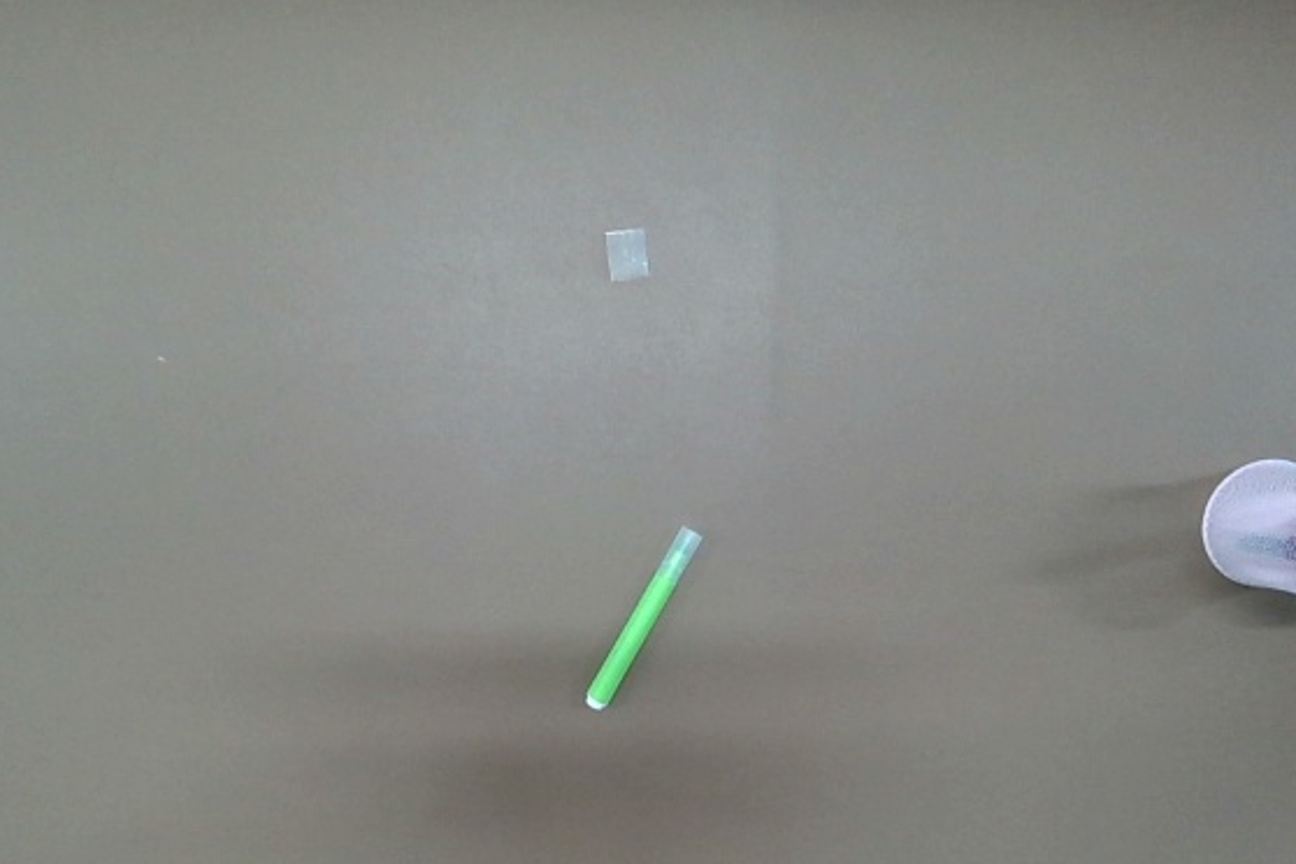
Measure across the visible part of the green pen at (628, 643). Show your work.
Physical size: about 13.1 cm
Edge pixels: (591, 707), (693, 533)
Apparent size = sqrt((693 - 591)^2 + (707 - 533)^2) = 202 px
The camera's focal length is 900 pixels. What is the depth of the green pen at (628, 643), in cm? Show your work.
Distance from the camera = focal length * physical size / apparent size = 900 * 13.1 / 202 = 58.4 cm
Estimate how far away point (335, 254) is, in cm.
55.9
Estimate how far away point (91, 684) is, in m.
0.60
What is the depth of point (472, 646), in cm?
59.3
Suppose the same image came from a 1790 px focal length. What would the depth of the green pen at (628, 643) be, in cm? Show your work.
Distance from the camera = focal length * physical size / apparent size = 1790 * 13.1 / 202 = 116.1 cm
